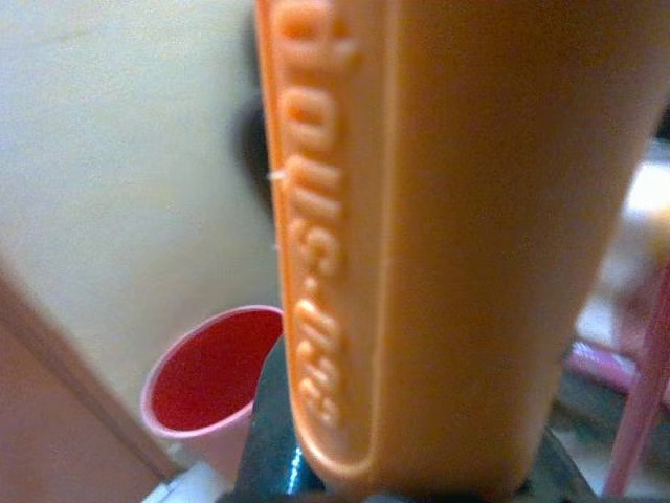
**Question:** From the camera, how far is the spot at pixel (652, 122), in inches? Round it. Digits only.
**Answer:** 2

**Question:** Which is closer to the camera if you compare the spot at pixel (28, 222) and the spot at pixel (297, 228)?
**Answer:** spot at pixel (297, 228)

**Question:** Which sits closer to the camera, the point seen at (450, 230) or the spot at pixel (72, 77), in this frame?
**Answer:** point seen at (450, 230)

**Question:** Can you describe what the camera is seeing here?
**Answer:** A large orange piece of plastic with raised lettering along one side fills much of the view, very close to the camera. Behind it are a pink-rimmed round container, a dark shiny object and a pale, plain surface. The right side is blurry, with some pink bars and a bright patch.

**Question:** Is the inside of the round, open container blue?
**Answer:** No, it's red.

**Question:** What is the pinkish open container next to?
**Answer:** A dark, shiny object.

